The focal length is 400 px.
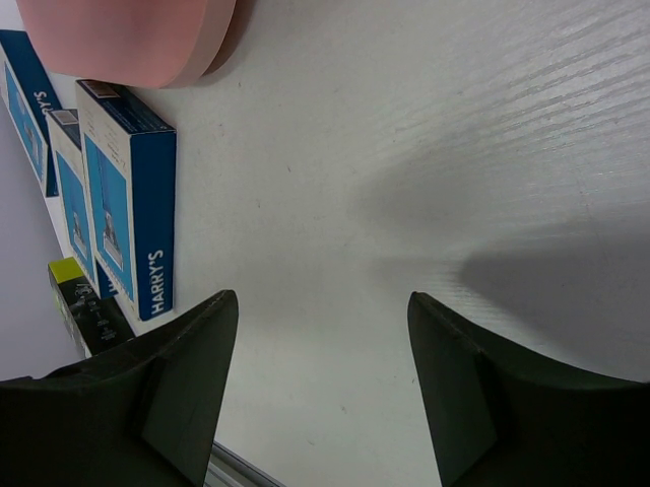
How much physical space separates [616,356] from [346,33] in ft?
0.490

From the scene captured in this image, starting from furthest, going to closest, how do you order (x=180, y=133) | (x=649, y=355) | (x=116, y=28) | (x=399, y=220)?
1. (x=180, y=133)
2. (x=116, y=28)
3. (x=399, y=220)
4. (x=649, y=355)

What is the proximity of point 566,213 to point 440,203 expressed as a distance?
0.141ft

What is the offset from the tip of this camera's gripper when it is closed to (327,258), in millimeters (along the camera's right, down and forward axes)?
(5, -10, 57)

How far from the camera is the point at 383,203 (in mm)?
171

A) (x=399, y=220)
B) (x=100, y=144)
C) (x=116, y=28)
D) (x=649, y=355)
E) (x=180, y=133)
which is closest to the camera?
(x=649, y=355)

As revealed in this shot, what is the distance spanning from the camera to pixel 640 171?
4.13 inches

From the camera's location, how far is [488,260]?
0.469ft

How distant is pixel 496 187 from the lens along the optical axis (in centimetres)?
13.4

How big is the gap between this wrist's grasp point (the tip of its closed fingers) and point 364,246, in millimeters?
46

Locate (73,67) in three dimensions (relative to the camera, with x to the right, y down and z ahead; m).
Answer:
(-0.210, -0.147, 0.333)

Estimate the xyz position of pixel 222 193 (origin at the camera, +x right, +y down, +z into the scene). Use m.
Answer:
(-0.066, -0.032, 0.266)

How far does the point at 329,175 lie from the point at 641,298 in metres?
0.126

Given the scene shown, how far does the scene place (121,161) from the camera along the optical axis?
294 millimetres

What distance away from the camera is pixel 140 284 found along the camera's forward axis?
35.1 cm

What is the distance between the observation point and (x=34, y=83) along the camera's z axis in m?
0.493

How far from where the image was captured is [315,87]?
7.14 inches

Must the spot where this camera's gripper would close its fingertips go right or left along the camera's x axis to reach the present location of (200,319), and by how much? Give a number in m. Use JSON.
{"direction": "left", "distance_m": 0.031}

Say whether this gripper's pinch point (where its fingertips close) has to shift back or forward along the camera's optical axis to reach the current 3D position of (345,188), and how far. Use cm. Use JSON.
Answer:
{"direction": "forward", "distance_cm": 3.5}

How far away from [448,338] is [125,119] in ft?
0.924

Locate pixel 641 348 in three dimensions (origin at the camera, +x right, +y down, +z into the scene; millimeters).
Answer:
(93, 31, 116)

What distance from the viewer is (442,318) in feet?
0.359

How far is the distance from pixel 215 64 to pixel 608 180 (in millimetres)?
207

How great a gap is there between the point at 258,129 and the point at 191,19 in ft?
0.198

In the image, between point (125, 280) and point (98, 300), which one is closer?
point (125, 280)

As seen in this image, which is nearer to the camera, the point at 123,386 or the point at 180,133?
the point at 123,386

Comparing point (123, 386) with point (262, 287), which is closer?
point (123, 386)
